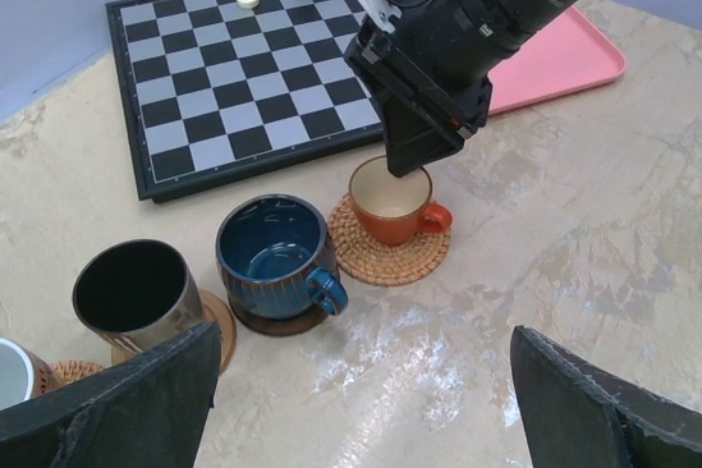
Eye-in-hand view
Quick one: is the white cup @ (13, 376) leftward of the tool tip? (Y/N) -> Y
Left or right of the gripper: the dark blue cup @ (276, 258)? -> left
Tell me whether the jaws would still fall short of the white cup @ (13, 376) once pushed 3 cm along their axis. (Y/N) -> Y
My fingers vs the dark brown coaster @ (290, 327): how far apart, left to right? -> 6.8 cm left
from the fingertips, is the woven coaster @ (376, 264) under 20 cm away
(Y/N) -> N
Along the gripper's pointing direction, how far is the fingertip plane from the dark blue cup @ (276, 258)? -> 18.8 cm
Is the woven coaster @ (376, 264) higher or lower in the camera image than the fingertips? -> higher
